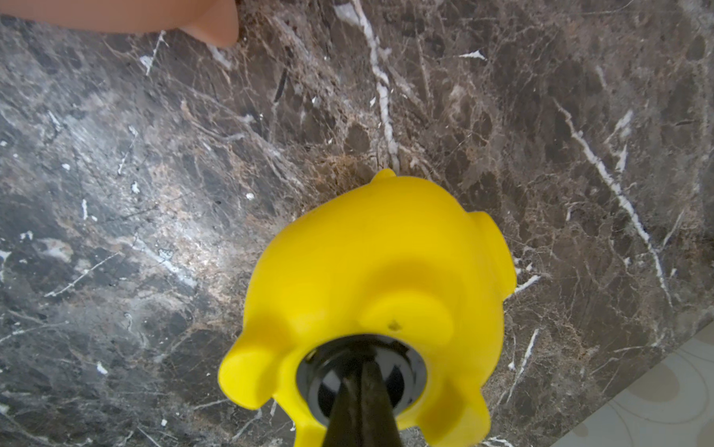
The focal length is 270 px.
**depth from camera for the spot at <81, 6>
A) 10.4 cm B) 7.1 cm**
B

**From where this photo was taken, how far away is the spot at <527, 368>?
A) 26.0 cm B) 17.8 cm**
A

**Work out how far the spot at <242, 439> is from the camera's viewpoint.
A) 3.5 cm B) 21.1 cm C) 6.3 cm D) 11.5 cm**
B

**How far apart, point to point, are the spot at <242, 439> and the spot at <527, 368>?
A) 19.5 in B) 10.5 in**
B

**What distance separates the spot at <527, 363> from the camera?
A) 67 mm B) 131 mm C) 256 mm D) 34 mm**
C

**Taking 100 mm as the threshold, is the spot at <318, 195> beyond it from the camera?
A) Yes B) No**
A

